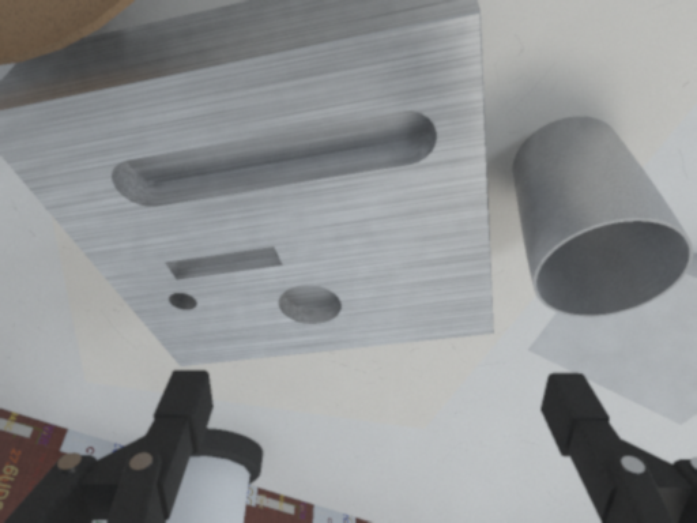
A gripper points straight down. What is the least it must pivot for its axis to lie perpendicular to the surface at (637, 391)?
25 degrees.
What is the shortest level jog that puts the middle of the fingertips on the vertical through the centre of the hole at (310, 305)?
7.3cm.
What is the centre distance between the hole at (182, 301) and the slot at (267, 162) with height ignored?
9.5cm.
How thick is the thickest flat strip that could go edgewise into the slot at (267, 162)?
2.2cm.
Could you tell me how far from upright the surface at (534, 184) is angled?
4 degrees.
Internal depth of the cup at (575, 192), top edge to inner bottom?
6.5cm.
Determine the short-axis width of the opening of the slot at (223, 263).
1.2cm.
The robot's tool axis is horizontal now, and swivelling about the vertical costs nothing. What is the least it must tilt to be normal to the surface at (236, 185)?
1 degree.
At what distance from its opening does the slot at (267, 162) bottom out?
1.5cm.
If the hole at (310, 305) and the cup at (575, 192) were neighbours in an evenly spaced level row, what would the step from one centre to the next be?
12.6cm.
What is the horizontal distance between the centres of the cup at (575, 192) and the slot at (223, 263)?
15.3cm.
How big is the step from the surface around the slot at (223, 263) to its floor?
0.6cm.
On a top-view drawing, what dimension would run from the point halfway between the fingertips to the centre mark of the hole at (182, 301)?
11.0cm.
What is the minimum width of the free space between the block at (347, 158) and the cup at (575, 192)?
1.3cm.
